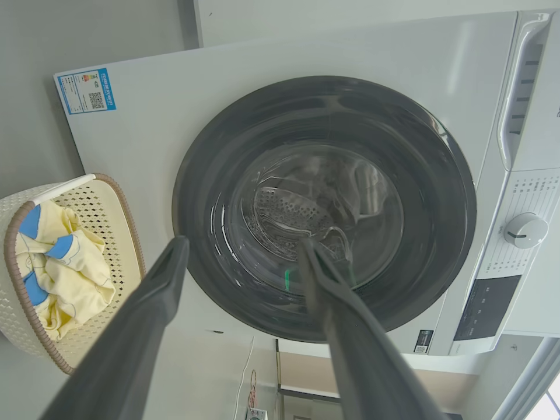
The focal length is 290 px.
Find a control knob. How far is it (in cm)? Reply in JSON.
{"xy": [524, 230], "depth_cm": 44.0}
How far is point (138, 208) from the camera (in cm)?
59.4
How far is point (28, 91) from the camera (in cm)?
49.6
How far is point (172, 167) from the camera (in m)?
0.53
